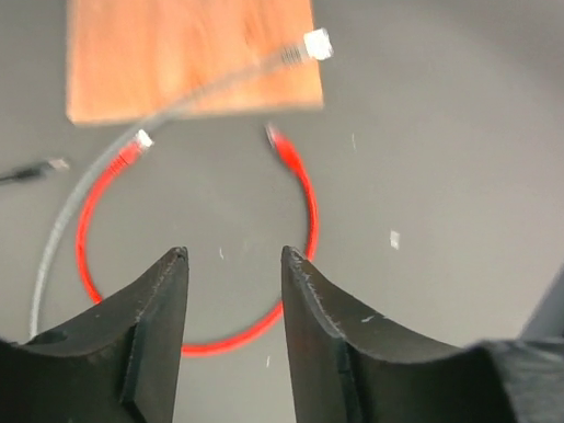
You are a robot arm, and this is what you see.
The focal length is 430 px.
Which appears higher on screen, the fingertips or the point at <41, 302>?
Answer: the fingertips
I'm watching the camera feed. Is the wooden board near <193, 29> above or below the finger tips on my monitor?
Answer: above
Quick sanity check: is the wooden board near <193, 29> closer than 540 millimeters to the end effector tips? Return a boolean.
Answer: true
